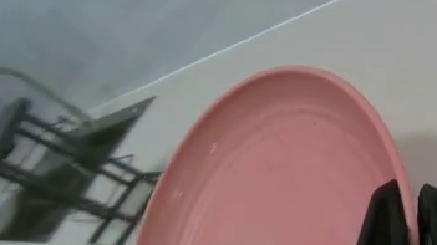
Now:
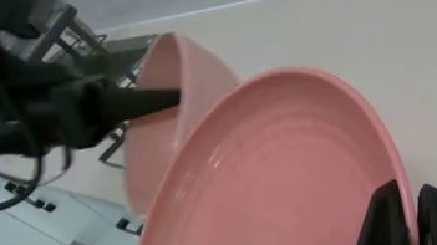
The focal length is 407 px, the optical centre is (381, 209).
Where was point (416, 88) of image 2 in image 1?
[387, 112]
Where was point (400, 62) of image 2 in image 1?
[368, 87]
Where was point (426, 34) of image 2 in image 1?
[392, 50]
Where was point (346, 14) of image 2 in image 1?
[313, 46]
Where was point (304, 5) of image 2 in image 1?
[274, 45]
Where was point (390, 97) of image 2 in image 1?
hidden
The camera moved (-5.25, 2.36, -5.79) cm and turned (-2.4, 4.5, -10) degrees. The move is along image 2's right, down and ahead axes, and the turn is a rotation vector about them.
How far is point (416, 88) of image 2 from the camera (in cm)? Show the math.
In image 1: (387, 112)
Lens distortion: small
Without the rotation = (387, 112) rotated by (2.4, -4.5, 10) degrees = (374, 94)
Parallax in x = 374 − 416 = -42 px
Pixels from centre = 374 − 381 = -7 px
Depth = (focal length × move right − pixels from centre × move ahead) / parallax = (407 × (-5.25) − (-7) × (-5.79)) / (-42) = (-2136.75 − 40.53) / (-42) = -2177.28 / (-42) = 51.8 cm
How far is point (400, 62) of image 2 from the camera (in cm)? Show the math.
In image 1: (368, 87)
Lens distortion: small
Without the rotation = (368, 87) rotated by (2.4, -4.5, 10) degrees = (359, 65)
Parallax in x = 359 − 400 = -41 px
Pixels from centre = 359 − 381 = -22 px
Depth = (focal length × move right − pixels from centre × move ahead) / parallax = (407 × (-5.25) − (-22) × (-5.79)) / (-41) = (-2136.75 − 127.38) / (-41) = -2264.13 / (-41) = 55.2 cm
